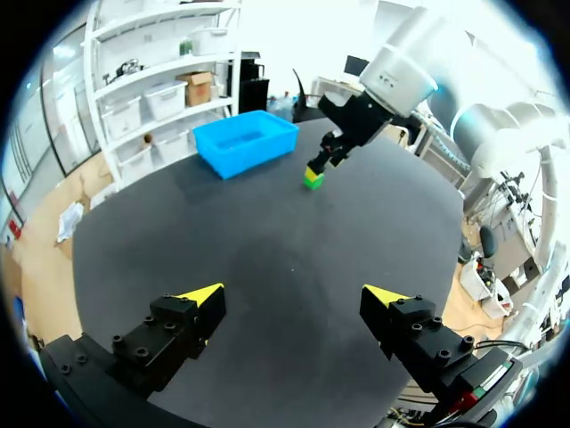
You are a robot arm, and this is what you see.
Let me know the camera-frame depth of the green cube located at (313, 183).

39.4cm.

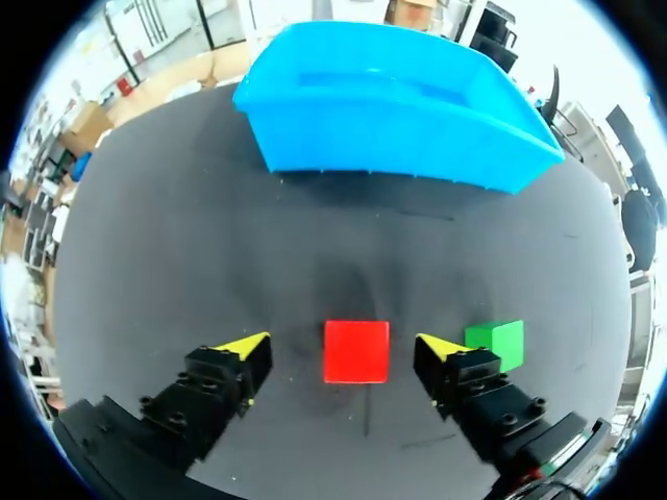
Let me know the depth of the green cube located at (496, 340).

9.5cm.

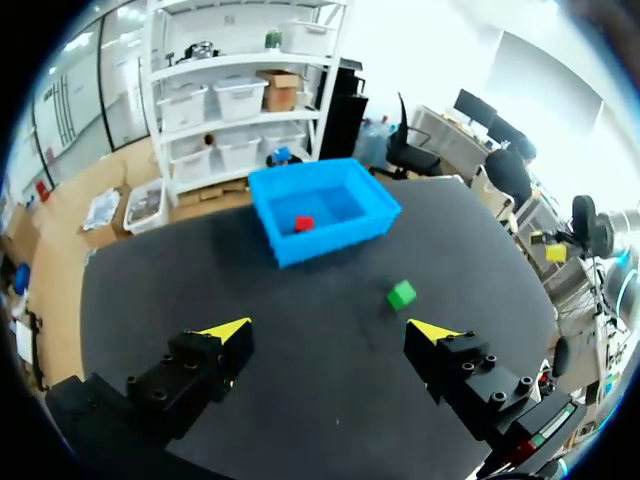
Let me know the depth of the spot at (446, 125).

236.1cm.

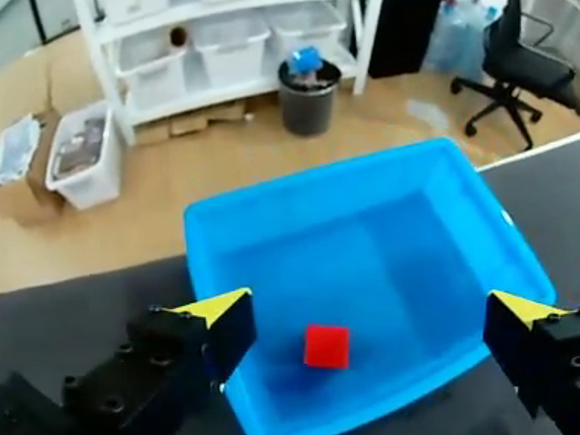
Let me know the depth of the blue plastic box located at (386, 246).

27.6cm.

